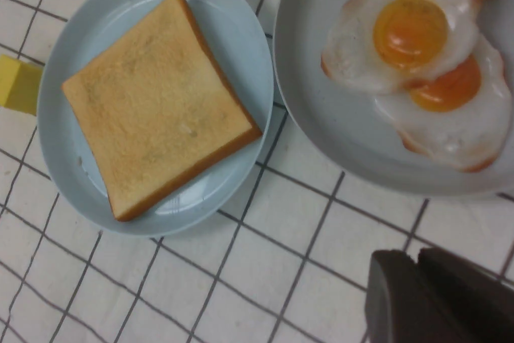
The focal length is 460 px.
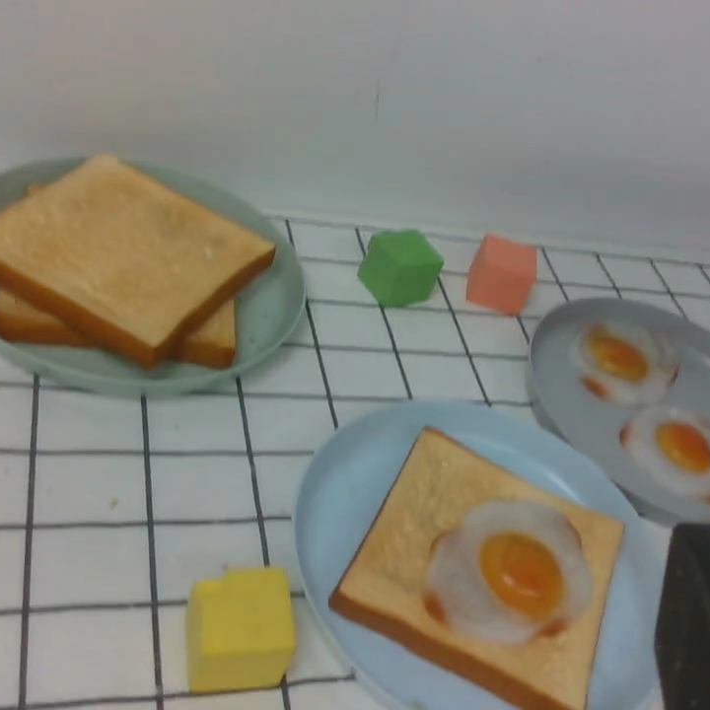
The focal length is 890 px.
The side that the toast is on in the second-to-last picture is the left.
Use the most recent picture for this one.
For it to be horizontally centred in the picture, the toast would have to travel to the left.
